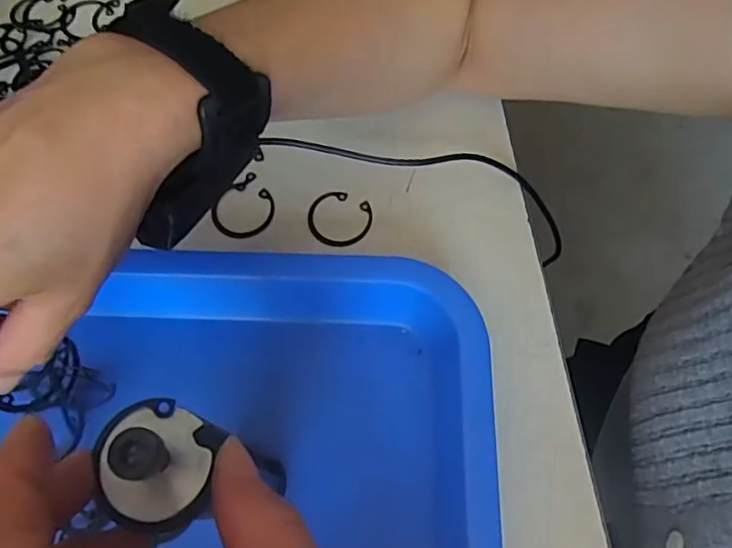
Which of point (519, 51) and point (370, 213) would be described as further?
point (370, 213)

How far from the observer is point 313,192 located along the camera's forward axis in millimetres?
340

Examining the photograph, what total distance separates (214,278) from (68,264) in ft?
0.316

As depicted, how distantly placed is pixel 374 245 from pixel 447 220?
4.5 centimetres

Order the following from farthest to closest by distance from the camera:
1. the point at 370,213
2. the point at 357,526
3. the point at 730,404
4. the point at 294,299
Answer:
the point at 370,213 > the point at 294,299 > the point at 357,526 > the point at 730,404

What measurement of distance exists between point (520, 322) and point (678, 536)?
0.381 ft

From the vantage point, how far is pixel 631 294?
117.3 cm

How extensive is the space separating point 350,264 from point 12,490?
191mm

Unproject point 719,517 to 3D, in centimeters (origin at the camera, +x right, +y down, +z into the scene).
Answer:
(13.6, 9.3, 22.4)

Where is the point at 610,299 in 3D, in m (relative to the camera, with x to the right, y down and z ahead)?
(0.492, 0.051, 1.175)

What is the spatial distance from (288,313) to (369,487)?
91mm

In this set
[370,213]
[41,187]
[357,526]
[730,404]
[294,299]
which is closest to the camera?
[41,187]

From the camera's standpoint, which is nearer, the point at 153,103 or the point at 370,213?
the point at 153,103

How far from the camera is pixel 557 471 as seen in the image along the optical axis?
27.7cm

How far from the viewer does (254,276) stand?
28.5cm

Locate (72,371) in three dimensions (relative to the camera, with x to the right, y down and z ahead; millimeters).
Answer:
(-130, 43, 258)

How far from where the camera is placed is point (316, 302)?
289mm

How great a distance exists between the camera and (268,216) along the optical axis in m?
0.334

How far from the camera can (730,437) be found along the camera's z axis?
0.224 m

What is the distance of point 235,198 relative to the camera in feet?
1.120

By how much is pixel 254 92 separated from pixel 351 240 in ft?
0.401

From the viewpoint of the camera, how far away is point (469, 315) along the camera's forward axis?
10.78 inches

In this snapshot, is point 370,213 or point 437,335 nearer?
point 437,335
